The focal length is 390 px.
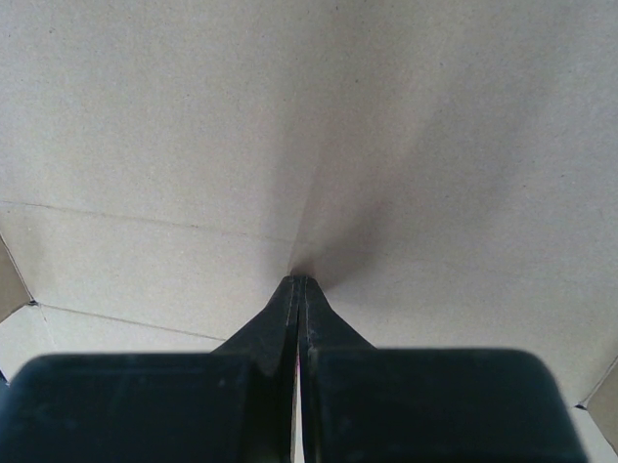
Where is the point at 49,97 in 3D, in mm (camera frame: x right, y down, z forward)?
(-87, -45, 127)

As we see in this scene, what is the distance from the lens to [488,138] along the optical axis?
0.11m

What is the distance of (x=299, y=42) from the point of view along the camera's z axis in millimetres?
104

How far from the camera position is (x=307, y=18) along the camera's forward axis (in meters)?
0.10

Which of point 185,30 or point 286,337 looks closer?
point 286,337

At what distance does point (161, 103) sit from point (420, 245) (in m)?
0.10

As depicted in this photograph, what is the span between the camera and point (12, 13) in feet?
0.38

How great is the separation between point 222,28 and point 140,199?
0.07 m

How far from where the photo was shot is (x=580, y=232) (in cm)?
11.7

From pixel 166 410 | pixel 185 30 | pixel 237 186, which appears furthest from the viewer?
pixel 237 186

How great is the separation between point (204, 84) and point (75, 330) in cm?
15.5

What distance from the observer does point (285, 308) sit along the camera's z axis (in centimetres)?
10.8

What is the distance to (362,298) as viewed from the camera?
0.15 meters

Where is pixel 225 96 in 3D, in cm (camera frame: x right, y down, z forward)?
(-2.5, -4.1, 11.5)

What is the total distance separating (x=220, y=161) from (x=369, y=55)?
0.06 metres

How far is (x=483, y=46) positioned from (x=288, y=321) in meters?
0.09

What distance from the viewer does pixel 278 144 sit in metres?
0.12

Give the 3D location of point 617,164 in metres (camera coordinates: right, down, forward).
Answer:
(0.084, -0.018, 0.105)

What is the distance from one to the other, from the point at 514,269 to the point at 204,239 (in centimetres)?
11.0

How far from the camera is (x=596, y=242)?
11.8 cm

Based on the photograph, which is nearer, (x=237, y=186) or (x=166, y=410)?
(x=166, y=410)

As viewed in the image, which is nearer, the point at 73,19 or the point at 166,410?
the point at 166,410

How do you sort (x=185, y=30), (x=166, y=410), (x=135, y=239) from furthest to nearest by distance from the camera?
(x=135, y=239) → (x=185, y=30) → (x=166, y=410)
